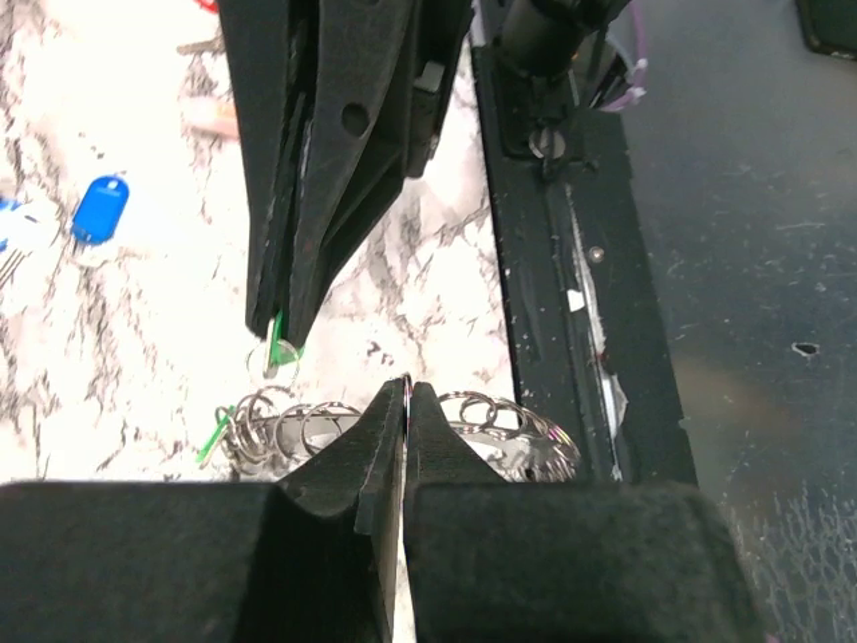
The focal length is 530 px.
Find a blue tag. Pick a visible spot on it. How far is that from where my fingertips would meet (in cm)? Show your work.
Where the fingertips would meet: at (409, 394), depth ≈ 14.9 cm
Blue tag: at (99, 210), depth ≈ 31.4 cm
Ahead = object depth - fingertip depth = 31.4 - 14.9 = 16.5 cm
Right of the fingertips ≈ -19.5 cm
Down from the fingertips ≈ -9.0 cm
Straight-line distance = √(ahead² + right² + down²) = √(16.5² + (-19.5)² + (-9.0)²) = 27.1 cm
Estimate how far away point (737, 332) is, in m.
0.414
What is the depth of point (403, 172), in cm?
19.6
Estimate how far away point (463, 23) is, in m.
0.156
